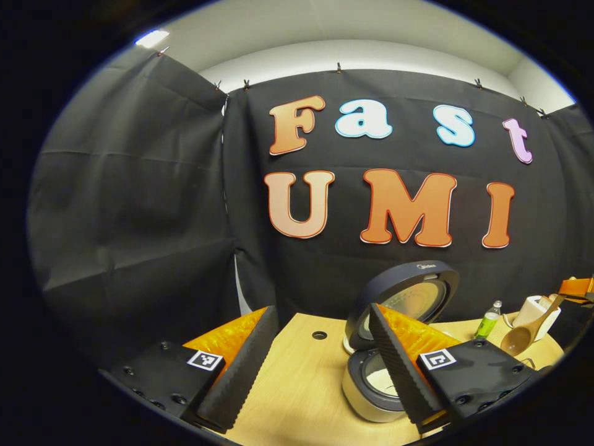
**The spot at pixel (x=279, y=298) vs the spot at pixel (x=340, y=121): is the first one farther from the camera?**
yes

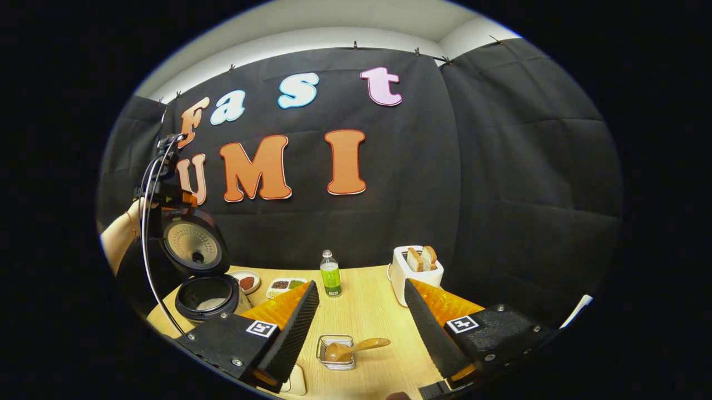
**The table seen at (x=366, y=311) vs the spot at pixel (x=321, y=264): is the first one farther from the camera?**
no

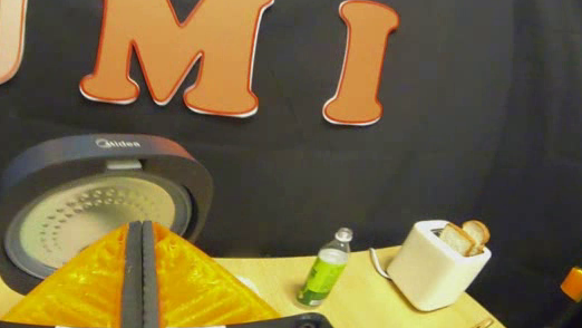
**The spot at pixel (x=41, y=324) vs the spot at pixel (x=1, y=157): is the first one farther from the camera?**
no

